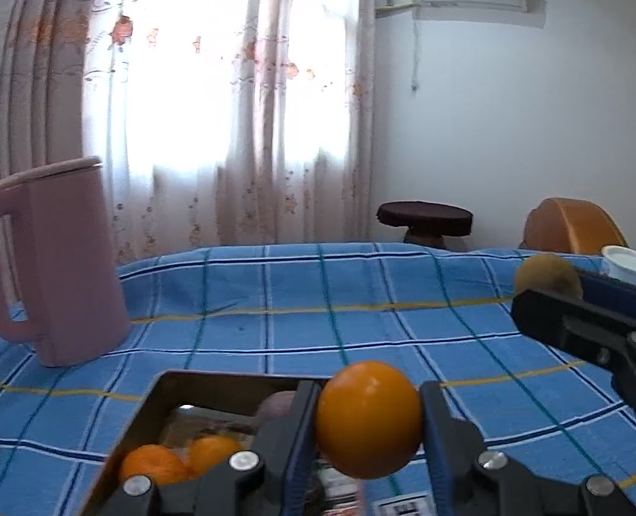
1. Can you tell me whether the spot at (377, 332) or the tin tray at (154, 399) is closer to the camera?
the tin tray at (154, 399)
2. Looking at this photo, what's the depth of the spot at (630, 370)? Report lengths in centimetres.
6.5 cm
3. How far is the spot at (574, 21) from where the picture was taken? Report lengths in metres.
1.684 m
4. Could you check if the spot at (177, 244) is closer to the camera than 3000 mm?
yep
